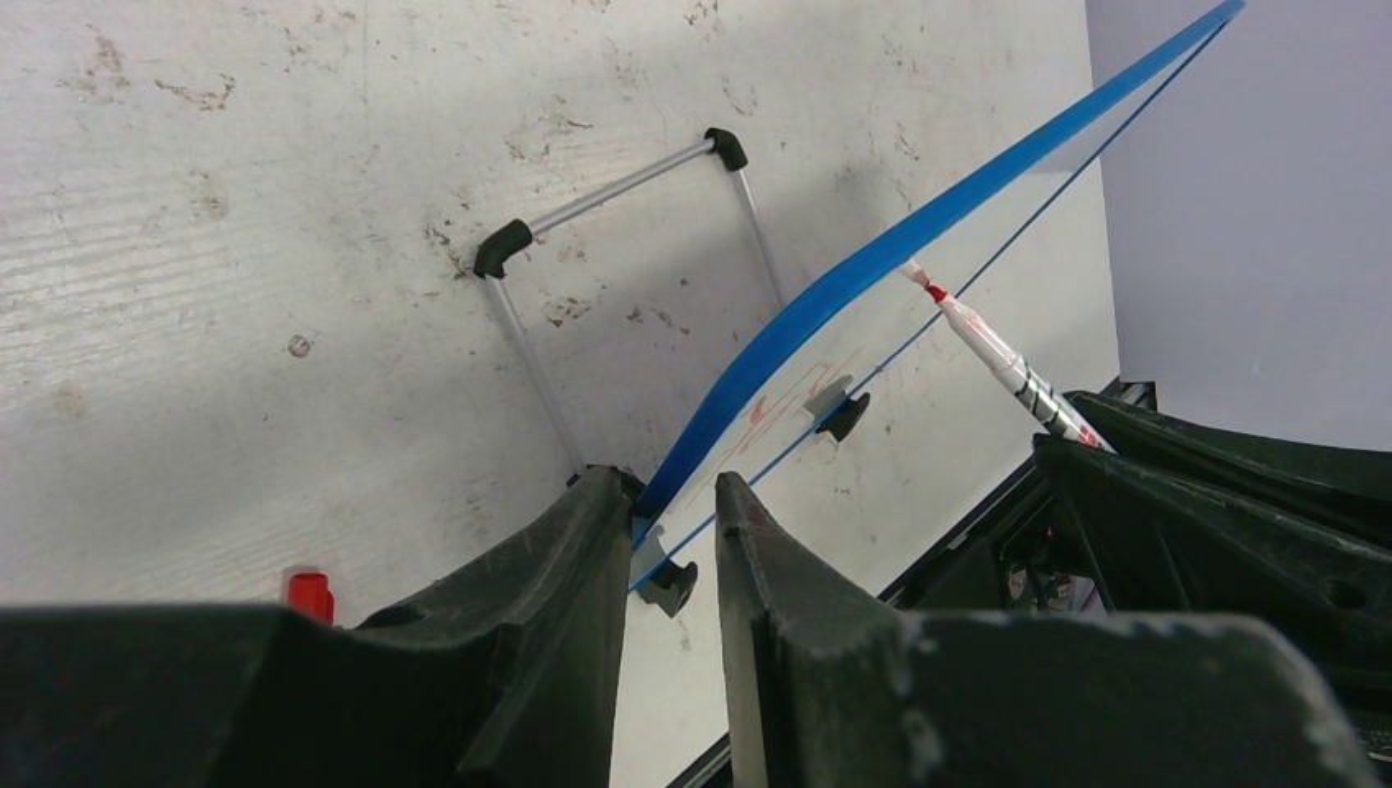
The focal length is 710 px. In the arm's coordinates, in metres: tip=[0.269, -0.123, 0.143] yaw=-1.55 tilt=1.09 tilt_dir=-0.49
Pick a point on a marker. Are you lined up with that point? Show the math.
Marker: pixel (1056, 414)
Where the gripper would land, going straight down: (415, 449)
Offset right in the picture ~ 0.131 m
Offset up in the picture ~ 0.013 m
Picture right, in the arm's axes = (cos(yaw), sin(yaw)) = (cos(-1.55), sin(-1.55)) = (0.021, -1.000)
Picture up, in the arm's axes = (-sin(yaw), cos(yaw)) = (1.000, 0.021)
Move = offset right * picture right + offset up * picture up = 0.131 * (0.021, -1.000) + 0.013 * (1.000, 0.021) = (0.016, -0.131) m
Goal = tip + move = (0.269, -0.123) + (0.016, -0.131) = (0.285, -0.254) m
Length of the move = sqrt(0.016**2 + (-0.131)**2) = 0.132 m
Lined up (within 0.02 m)? 0.132 >= 0.02, so no
